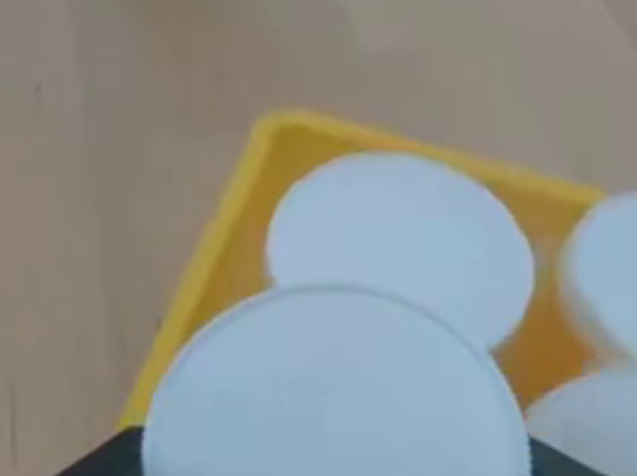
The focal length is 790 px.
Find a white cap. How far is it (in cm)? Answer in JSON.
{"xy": [339, 452], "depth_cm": 10.6}
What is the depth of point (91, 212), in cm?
22.0
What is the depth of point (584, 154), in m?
0.24
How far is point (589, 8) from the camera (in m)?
0.28
